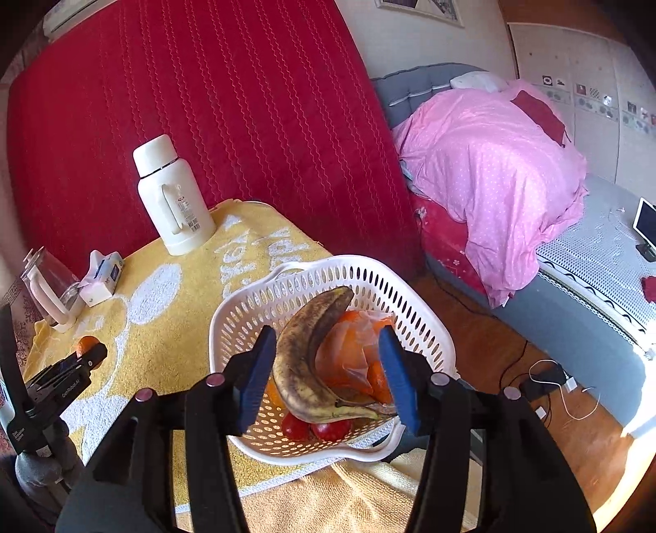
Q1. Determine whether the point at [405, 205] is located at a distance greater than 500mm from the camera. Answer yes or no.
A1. Yes.

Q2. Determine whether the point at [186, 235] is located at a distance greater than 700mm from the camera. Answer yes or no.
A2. No.

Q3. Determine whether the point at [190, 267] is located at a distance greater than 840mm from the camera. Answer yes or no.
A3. No.

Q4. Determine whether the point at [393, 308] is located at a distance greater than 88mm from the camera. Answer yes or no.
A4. Yes.

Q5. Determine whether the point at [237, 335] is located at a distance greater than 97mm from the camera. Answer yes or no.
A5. Yes.

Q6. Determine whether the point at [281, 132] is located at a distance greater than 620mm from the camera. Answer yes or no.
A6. Yes.

